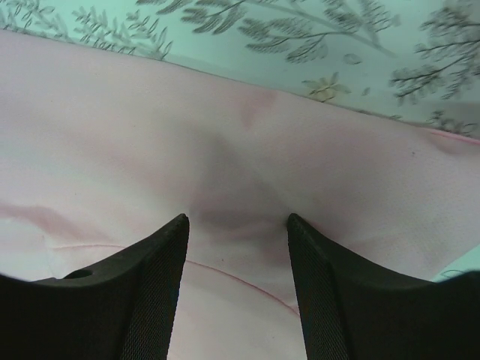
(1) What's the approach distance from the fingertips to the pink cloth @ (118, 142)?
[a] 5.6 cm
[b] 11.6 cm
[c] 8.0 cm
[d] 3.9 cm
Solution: d
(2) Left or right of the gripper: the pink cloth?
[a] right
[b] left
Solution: b
